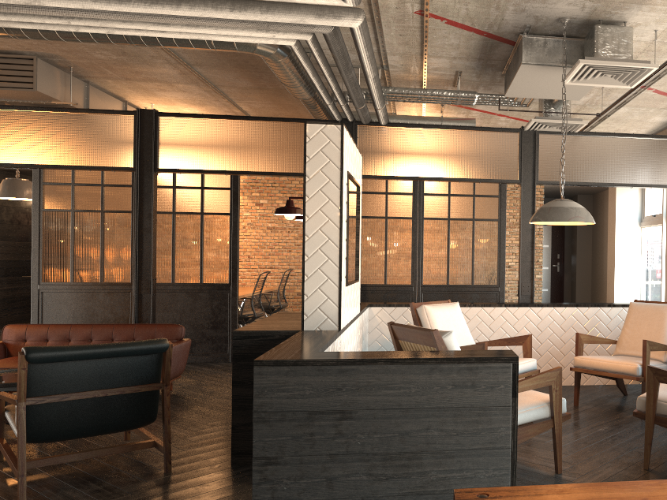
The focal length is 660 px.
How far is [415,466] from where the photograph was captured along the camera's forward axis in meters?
3.01

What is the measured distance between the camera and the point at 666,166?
22.5 feet

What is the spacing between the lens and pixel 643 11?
4.37 m

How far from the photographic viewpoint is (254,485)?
122 inches

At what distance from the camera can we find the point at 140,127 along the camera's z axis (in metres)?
7.55

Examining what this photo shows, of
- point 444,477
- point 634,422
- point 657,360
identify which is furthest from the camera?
point 657,360

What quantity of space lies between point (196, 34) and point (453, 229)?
4259mm

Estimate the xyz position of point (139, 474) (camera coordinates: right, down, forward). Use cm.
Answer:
(-107, 131, 429)

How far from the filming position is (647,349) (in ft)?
15.8

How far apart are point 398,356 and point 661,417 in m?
1.78

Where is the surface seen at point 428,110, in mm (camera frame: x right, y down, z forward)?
(1139, -1729, 8147)

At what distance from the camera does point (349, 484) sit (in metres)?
3.05

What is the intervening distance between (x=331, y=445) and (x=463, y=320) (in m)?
2.86

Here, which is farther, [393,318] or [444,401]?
[393,318]

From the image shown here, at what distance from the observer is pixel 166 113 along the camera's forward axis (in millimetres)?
7498

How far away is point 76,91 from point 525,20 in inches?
190

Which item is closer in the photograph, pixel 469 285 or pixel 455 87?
pixel 455 87

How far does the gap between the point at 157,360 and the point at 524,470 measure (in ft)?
7.48

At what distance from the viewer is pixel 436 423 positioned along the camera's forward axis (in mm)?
3003

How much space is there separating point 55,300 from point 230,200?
2.23 metres

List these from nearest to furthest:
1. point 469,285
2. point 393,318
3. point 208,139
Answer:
point 393,318, point 208,139, point 469,285

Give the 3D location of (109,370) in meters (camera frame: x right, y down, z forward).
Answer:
(-1.20, 0.68, 4.22)

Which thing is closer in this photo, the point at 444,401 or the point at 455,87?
the point at 444,401
